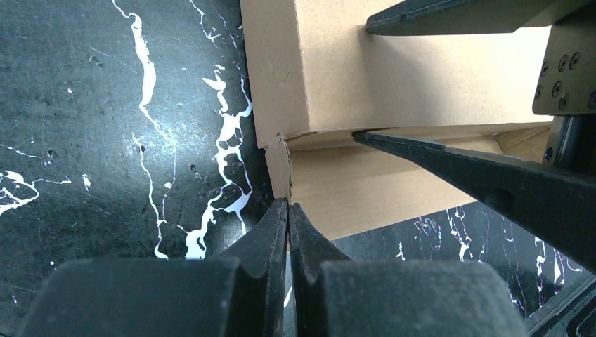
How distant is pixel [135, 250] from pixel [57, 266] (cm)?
3.3 cm
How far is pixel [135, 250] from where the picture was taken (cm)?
15.5 cm
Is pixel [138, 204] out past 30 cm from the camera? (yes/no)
no
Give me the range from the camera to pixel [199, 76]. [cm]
17.4 cm
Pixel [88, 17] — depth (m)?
0.149 m
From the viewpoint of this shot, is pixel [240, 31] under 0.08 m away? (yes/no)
no
